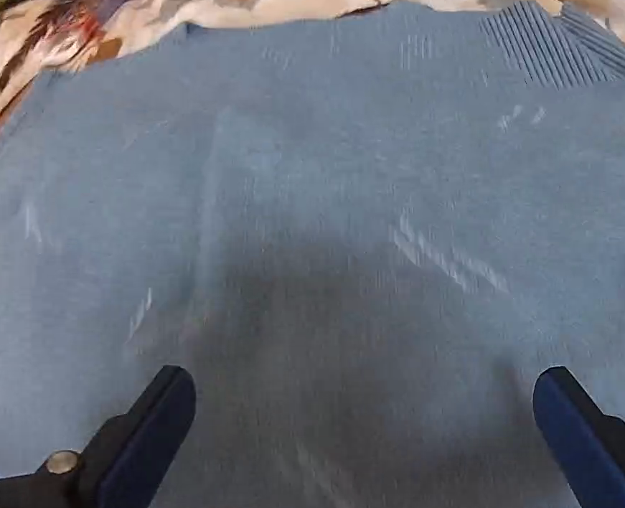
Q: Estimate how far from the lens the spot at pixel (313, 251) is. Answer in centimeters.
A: 15.0 cm
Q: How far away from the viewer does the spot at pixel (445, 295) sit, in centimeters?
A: 13.3 cm
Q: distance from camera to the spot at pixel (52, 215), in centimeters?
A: 18.6 cm
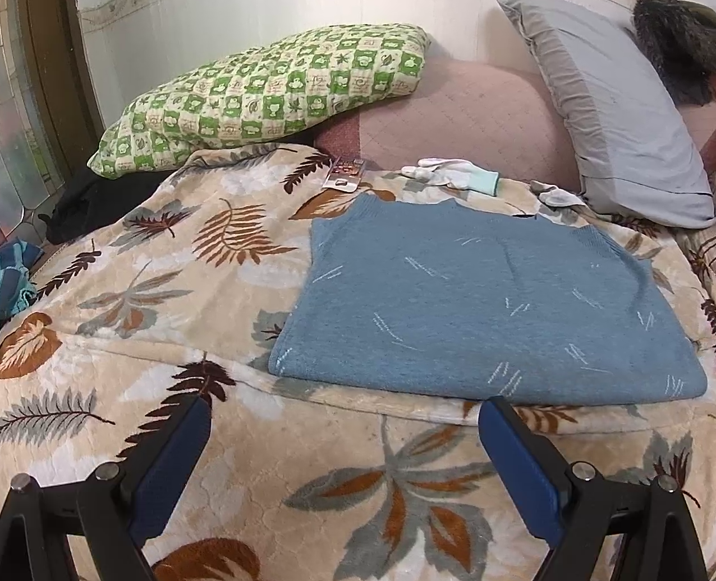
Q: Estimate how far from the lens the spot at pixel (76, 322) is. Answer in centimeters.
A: 32.2 cm
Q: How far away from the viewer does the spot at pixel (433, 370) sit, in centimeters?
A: 26.8 cm
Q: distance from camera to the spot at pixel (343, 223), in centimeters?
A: 42.7 cm
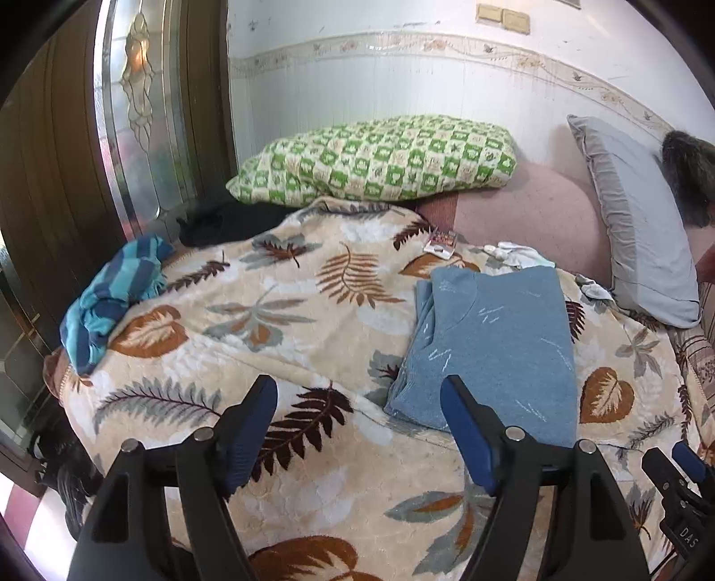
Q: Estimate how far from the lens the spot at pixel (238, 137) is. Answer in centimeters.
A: 92.7 cm
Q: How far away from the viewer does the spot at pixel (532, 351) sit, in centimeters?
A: 28.0 cm
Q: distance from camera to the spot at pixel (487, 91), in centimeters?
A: 55.9 cm
